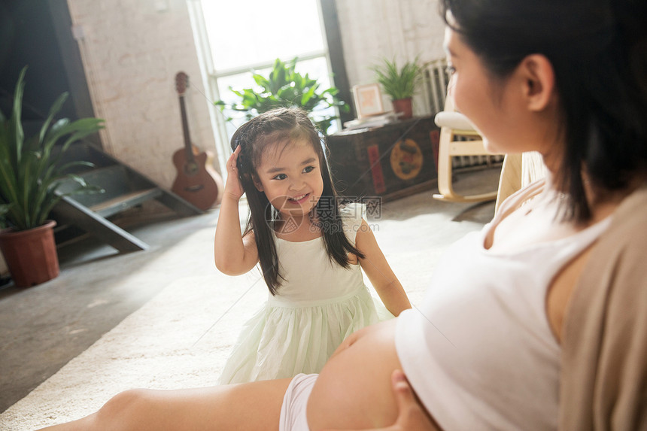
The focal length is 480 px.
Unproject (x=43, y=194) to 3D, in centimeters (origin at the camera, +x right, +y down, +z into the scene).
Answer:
(-137, -10, 236)

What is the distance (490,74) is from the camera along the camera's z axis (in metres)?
0.41

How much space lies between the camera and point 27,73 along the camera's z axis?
379 cm

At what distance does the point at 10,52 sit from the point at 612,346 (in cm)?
449

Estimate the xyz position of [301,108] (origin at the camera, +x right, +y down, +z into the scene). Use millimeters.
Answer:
(-40, -191, 866)

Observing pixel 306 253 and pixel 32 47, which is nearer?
pixel 306 253

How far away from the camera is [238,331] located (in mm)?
1299

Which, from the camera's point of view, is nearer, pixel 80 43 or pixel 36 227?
pixel 36 227

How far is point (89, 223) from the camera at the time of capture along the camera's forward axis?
106 inches

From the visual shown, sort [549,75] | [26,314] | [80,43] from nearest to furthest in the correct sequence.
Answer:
1. [549,75]
2. [26,314]
3. [80,43]

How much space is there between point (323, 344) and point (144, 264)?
171 centimetres

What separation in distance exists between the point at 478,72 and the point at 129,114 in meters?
3.94

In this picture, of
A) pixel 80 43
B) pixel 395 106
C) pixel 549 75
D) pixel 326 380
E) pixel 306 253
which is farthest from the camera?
pixel 80 43

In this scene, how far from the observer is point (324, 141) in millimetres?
865

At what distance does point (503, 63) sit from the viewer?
1.31ft

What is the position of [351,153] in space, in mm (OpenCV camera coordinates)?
(117, -258, 1995)

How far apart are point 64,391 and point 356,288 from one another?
77cm

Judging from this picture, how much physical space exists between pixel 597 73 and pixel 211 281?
161cm

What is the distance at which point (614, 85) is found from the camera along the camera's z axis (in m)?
0.35

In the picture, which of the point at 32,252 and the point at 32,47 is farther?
the point at 32,47

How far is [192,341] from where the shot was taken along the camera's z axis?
4.33ft

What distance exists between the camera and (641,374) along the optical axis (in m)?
0.35

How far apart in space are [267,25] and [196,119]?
1.04 m
